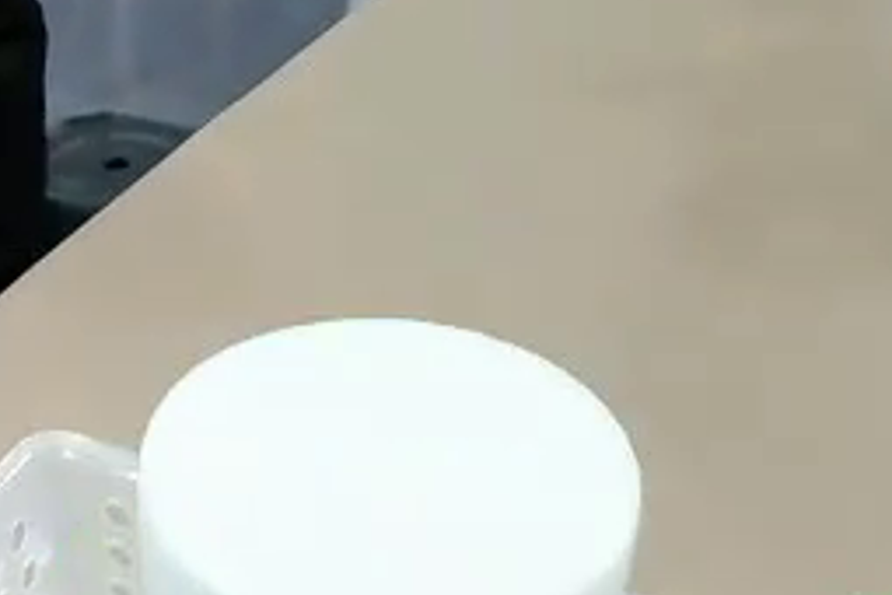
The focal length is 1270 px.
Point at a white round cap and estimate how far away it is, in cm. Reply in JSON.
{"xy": [386, 505], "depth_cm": 11.9}
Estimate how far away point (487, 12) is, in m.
0.787
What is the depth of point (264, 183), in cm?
55.7
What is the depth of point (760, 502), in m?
0.403
